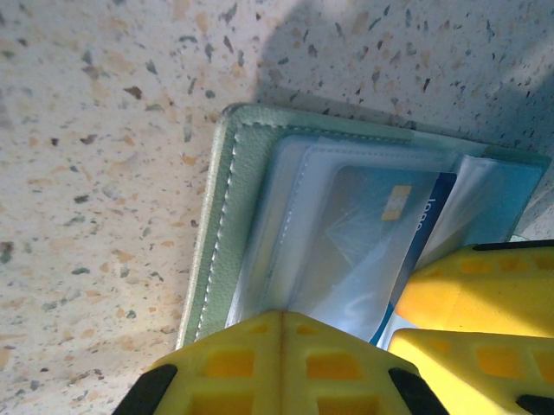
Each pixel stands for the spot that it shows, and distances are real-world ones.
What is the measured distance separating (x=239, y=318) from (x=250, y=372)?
0.02 m

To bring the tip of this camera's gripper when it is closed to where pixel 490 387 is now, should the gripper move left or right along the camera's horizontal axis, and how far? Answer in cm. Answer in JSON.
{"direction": "right", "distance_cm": 5.0}

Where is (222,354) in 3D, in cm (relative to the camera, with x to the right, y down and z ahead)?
(-1.2, 3.1, 7.1)

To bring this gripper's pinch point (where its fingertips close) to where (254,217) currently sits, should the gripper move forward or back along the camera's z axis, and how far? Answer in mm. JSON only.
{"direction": "back", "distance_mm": 17}

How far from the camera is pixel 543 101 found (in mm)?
131

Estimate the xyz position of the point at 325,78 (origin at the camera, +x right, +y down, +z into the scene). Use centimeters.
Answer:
(1.1, -2.9, 7.5)

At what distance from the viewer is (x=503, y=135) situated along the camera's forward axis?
12.7 cm

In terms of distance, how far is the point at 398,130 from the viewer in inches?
3.51

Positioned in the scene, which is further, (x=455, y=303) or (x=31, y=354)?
(x=455, y=303)

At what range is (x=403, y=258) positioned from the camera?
11.5 cm

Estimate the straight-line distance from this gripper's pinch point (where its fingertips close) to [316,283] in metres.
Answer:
0.02

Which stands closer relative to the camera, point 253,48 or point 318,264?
point 253,48

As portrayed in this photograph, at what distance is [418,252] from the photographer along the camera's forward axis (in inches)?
4.71

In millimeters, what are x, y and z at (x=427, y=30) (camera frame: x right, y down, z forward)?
(38, -44, 84)

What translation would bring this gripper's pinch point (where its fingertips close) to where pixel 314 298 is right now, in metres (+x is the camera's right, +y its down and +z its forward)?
(0.010, -0.008, 0.005)

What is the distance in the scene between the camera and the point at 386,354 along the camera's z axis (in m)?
0.07

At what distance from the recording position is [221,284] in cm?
8.1

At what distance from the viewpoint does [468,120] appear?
0.11 meters

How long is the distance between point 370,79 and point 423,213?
4.9cm

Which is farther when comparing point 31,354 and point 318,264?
point 318,264

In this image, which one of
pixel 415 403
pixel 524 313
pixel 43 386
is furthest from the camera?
pixel 524 313

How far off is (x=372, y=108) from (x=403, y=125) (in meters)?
0.01

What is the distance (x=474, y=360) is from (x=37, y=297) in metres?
0.10

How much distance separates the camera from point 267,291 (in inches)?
3.37

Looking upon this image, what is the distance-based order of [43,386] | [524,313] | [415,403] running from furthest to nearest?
1. [524,313]
2. [43,386]
3. [415,403]

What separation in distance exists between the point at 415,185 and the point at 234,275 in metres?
0.06

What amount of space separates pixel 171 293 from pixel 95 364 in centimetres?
2.4
